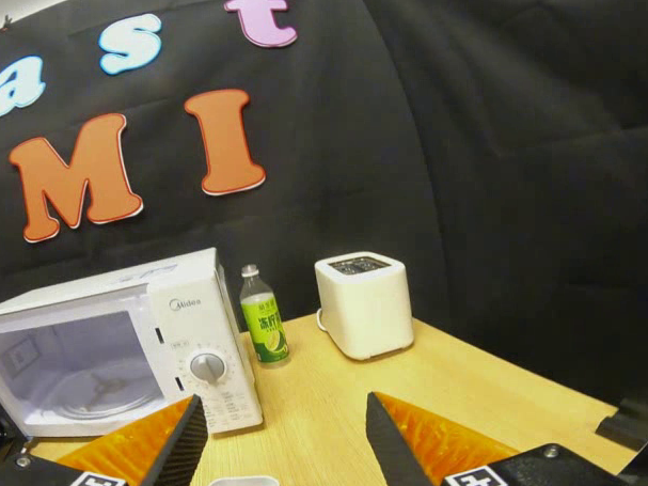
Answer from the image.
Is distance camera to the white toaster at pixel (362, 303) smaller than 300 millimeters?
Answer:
Nope.
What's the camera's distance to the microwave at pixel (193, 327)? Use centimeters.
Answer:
About 33.6 centimeters.
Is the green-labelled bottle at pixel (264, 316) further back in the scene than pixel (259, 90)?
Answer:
Nope.
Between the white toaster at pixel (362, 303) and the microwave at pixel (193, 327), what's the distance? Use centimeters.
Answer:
Around 25.4 centimeters.
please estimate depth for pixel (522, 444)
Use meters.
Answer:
About 0.235 meters from the camera.
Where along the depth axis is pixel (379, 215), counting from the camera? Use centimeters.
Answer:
That's 90.0 centimeters.
